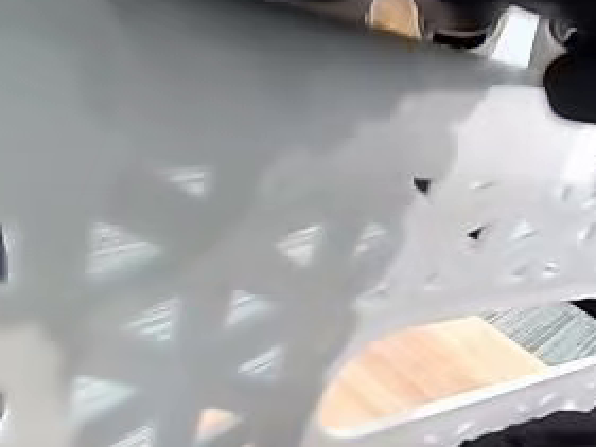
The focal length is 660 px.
What is the depth value of the surface at 289,64? Answer in a sentence.
The surface at 289,64 sits about 3.0 in away.

camera to the surface at 255,234 distance pls
Tell me briefly.
3.6 in from the camera.

How far is the surface at 155,426 from me, looking through this camera? Answer in a sentence.
The surface at 155,426 sits about 3.8 in away.

Is the surface at 376,325 at less than 9.5 in from the camera?
yes

